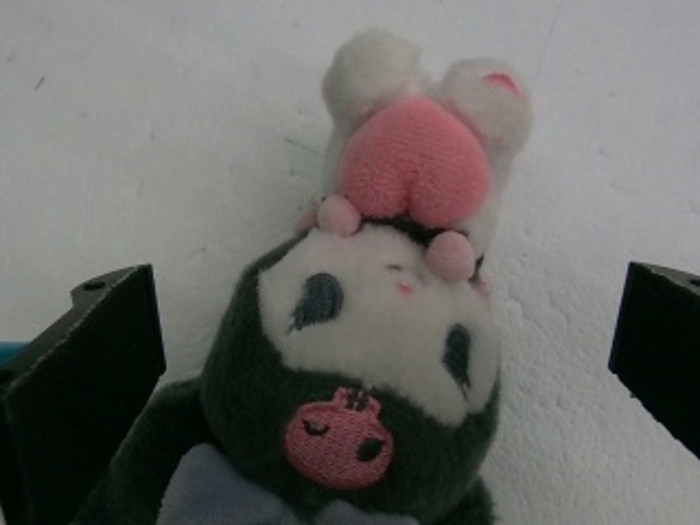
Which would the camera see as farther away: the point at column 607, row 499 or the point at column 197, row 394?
the point at column 607, row 499
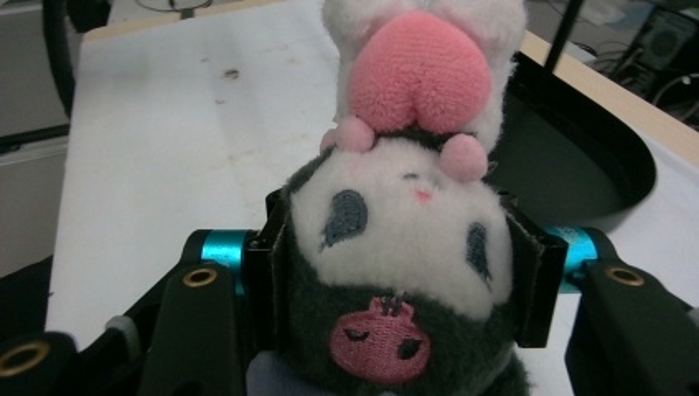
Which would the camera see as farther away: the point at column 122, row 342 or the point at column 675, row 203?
the point at column 675, row 203
